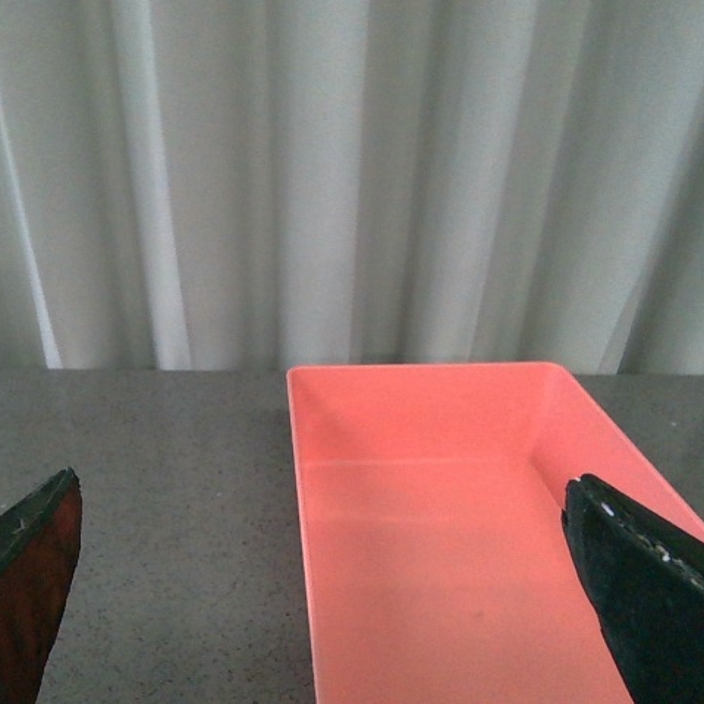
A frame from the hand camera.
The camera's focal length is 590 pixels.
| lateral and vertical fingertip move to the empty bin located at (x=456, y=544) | right by 14 cm, down by 29 cm |
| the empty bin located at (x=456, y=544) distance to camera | 47 cm |
